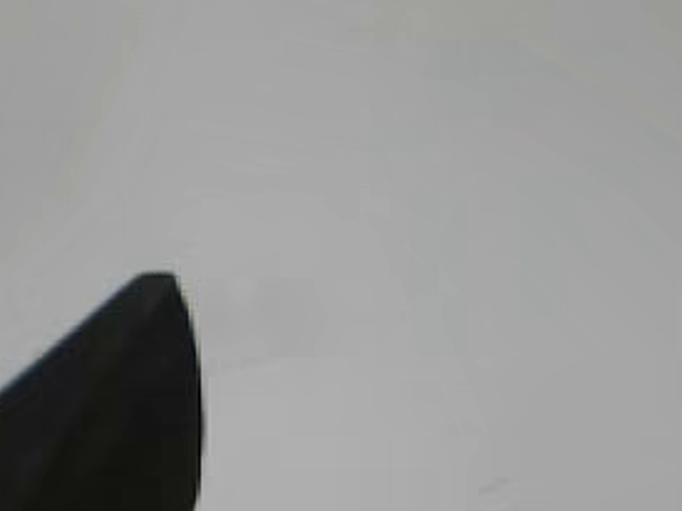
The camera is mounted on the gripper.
Give me the depth of the point at column 636, row 321. [centimetres] Answer: 35.3 cm
In this picture, how far from the camera is the point at column 559, row 28 in centimetres? Answer: 41.4 cm
Give the 3D distance separating the point at column 559, row 28 and the point at column 636, row 321. [centimetres] Answer: 11.6 cm
I want to know how far the point at column 474, row 475 is from the point at column 313, row 388. [centimetres] Answer: 5.2 cm
What depth would a depth sensor at the camera report for the point at column 479, row 219 in centimetres? Answer: 37.7 cm
Estimate the distance from the camera to the point at column 474, row 475. [centimetres] Answer: 33.6 cm
